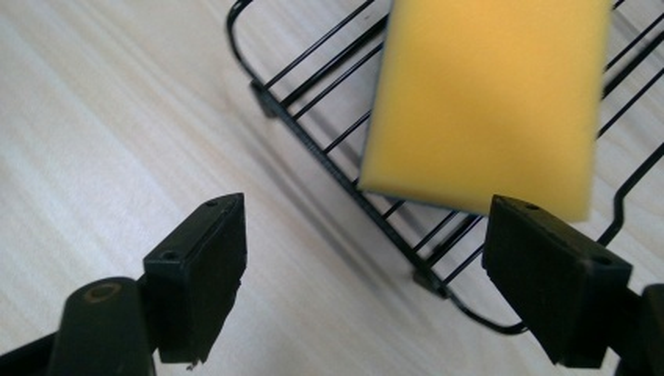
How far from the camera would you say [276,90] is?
0.555 feet

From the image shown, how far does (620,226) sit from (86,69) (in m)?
0.28

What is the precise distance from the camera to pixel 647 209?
6.81 inches

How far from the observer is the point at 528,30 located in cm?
11.0

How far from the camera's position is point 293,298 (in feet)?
0.53

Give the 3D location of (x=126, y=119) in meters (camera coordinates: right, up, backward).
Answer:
(-0.099, 0.034, -0.164)

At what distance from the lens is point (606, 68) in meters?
0.18

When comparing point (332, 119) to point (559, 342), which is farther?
point (332, 119)

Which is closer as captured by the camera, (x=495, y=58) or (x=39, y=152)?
(x=495, y=58)

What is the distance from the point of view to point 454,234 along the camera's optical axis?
167mm

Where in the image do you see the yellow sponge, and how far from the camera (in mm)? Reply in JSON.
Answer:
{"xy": [487, 94], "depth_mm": 109}

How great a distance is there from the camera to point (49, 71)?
0.16 meters

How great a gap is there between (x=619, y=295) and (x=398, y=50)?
0.292 feet

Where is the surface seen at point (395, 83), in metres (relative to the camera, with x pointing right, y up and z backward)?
(0.021, 0.035, -0.112)

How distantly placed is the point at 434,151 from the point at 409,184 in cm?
1.3

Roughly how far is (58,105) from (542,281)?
20.8cm

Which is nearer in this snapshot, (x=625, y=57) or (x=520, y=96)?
(x=520, y=96)

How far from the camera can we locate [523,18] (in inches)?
4.34
